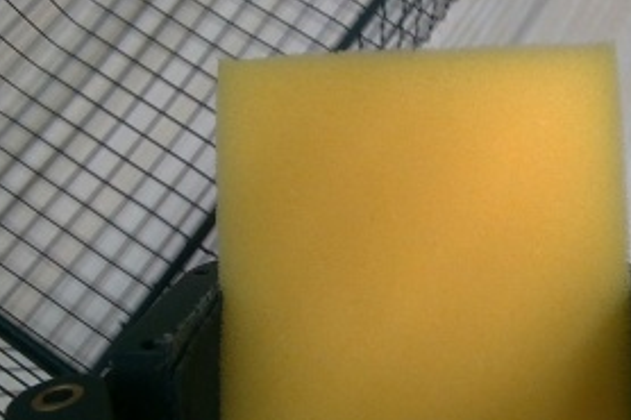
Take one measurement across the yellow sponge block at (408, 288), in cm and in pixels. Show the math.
Physical span ≈ 6.7 cm
Opposite edges: (224, 290), (628, 286)
Span in the image = √((628 - 224)² + (290 - 286)²) = 404 px
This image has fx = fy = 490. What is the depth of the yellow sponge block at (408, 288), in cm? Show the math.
Distance from the camera = focal length · physical span / span in the image = 490 · 6.7 / 404 = 8.1 cm
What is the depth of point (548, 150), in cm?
8.0
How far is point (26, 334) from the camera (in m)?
0.20
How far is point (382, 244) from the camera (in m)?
0.08
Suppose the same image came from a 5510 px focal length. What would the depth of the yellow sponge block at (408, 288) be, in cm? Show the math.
Distance from the camera = focal length · physical span / span in the image = 5510 · 6.7 / 404 = 91.4 cm
